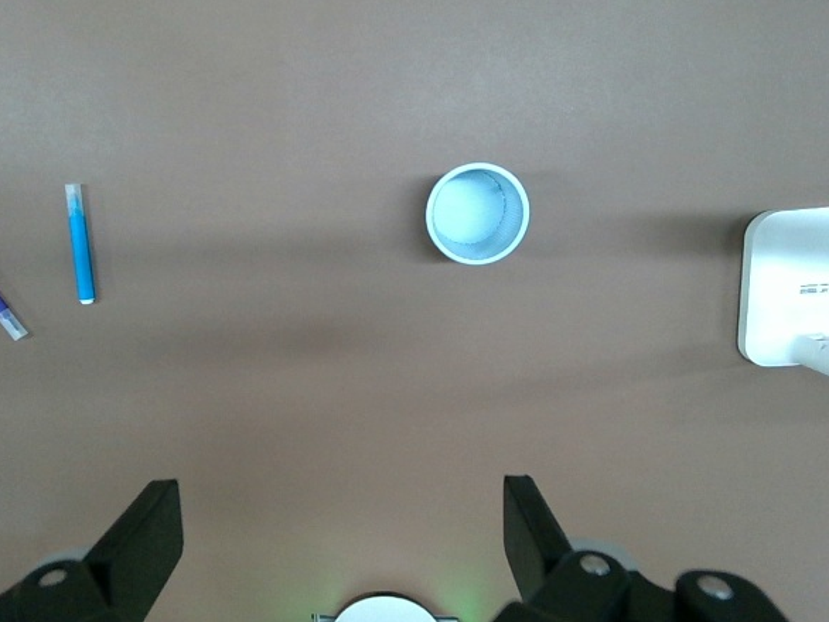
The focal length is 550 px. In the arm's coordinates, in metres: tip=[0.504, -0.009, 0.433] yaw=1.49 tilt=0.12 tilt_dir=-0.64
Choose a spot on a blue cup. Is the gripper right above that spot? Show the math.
Blue cup: pixel (477, 214)
Spot straight below the gripper: (392, 254)
Gap right in the picture ~ 0.090 m
Gap up in the picture ~ 0.042 m
Picture right, in the arm's axes = (cos(yaw), sin(yaw)) = (cos(1.49), sin(1.49)) = (0.081, 0.997)
Picture up, in the arm's axes = (-sin(yaw), cos(yaw)) = (-0.997, 0.081)
Move = gap right * picture right + gap up * picture up = 0.090 * (0.081, 0.997) + 0.042 * (-0.997, 0.081) = (-0.035, 0.093) m
New position = tip + move = (0.504, -0.009) + (-0.035, 0.093) = (0.469, 0.084) m
Length of the move = sqrt((-0.035)**2 + 0.093**2) = 0.099 m
Lined up (within 0.02 m)? 0.099 >= 0.02, so no
